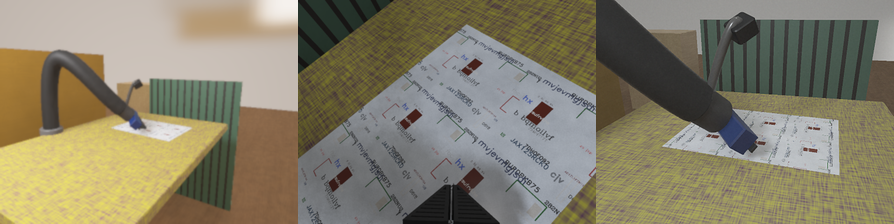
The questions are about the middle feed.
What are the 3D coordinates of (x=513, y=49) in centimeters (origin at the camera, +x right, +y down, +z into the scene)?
(7.6, -7.0, 24.7)

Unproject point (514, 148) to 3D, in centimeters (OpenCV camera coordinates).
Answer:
(5.9, 3.2, 19.1)

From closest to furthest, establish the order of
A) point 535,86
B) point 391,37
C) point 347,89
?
point 535,86 < point 347,89 < point 391,37

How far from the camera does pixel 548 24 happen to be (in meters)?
0.254

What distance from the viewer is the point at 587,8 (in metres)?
0.252

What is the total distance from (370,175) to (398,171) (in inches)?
1.10

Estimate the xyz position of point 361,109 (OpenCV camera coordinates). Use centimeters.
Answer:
(-10.0, -0.3, 25.4)

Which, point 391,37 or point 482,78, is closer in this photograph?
point 482,78

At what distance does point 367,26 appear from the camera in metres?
0.336

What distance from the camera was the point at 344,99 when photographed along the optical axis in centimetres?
26.9

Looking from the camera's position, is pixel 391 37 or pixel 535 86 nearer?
pixel 535 86

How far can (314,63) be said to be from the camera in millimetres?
320

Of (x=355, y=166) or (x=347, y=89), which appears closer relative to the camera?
(x=355, y=166)

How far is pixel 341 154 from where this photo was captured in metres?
0.229

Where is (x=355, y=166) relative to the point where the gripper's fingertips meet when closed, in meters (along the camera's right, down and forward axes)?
(-0.096, -0.009, 0.040)

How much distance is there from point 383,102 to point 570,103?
194 millimetres

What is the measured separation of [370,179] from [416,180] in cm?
4.7

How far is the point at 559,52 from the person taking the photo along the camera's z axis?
0.230 metres

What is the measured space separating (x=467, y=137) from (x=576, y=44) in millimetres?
152

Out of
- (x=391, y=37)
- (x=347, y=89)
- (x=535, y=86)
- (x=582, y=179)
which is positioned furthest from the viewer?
(x=391, y=37)

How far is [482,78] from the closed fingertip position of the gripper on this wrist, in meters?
0.120

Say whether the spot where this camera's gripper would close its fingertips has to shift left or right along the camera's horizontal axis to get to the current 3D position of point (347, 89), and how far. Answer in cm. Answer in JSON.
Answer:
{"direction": "left", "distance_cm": 13.0}

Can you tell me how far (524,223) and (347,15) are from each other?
0.621m

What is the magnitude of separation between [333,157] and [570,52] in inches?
10.70

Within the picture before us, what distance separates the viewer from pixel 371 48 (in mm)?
307

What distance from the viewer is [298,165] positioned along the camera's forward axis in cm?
23.4
